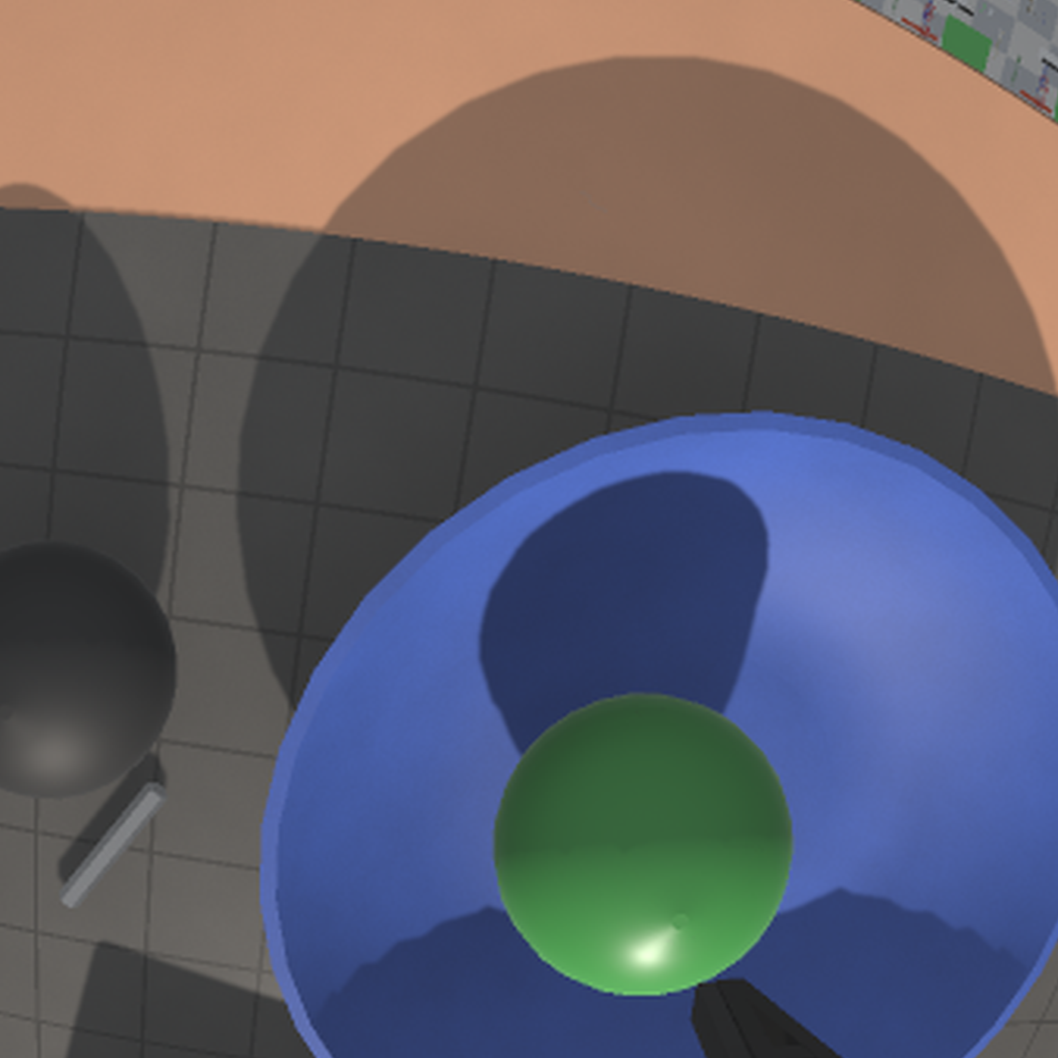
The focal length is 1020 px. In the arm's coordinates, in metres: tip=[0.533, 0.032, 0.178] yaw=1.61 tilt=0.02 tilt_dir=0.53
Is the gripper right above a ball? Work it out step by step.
Ball: pixel (643, 843)
Going straight down, the gripper lands at: (343, 737)
Offset right in the picture ≈ 0.049 m
Offset up in the picture ≈ -0.006 m
Picture right, in the arm's axes = (cos(yaw), sin(yaw)) = (cos(1.61), sin(1.61)) = (-0.039, 0.999)
Picture up, in the arm's axes = (-sin(yaw), cos(yaw)) = (-0.999, -0.039)
Move = offset right · picture right + offset up · picture up = 0.049 · (-0.039, 0.999) + (-0.006) · (-0.999, -0.039) = (0.004, 0.049) m
Target = tip + move = (0.533, 0.032) + (0.004, 0.049) = (0.537, 0.081) m
Distance to move = √(0.004² + 0.049²) = 0.049 m
Lined up (within 0.02 m)? 0.049 ≥ 0.02, so no
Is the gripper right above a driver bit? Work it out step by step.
Driver bit: pixel (114, 843)
Going straight down, the gripper lands at: (343, 737)
Offset right in the picture ≈ -0.052 m
Offset up in the picture ≈ -0.034 m
Picture right, in the arm's axes = (cos(yaw), sin(yaw)) = (cos(1.61), sin(1.61)) = (-0.039, 0.999)
Picture up, in the arm's axes = (-sin(yaw), cos(yaw)) = (-0.999, -0.039)
Move = offset right · picture right + offset up · picture up = -0.052 · (-0.039, 0.999) + (-0.034) · (-0.999, -0.039) = (0.036, -0.051) m
Target = tip + move = (0.533, 0.032) + (0.036, -0.051) = (0.569, -0.019) m
Distance to move = √(0.036² + (-0.051)²) = 0.062 m
Lined up (within 0.02 m)? 0.062 ≥ 0.02, so no
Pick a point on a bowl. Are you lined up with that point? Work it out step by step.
Bowl: pixel (768, 624)
Going straight down, the gripper lands at: (343, 737)
Offset right in the picture ≈ 0.087 m
Offset up in the picture ≈ 0.017 m
Picture right, in the arm's axes = (cos(yaw), sin(yaw)) = (cos(1.61), sin(1.61)) = (-0.039, 0.999)
Picture up, in the arm's axes = (-sin(yaw), cos(yaw)) = (-0.999, -0.039)
Move = offset right · picture right + offset up · picture up = 0.087 · (-0.039, 0.999) + 0.017 · (-0.999, -0.039) = (-0.020, 0.086) m
Target = tip + move = (0.533, 0.032) + (-0.020, 0.086) = (0.513, 0.118) m
Distance to move = √((-0.020)² + 0.086²) = 0.088 m
Lined up (within 0.02 m)? 0.088 ≥ 0.02, so no
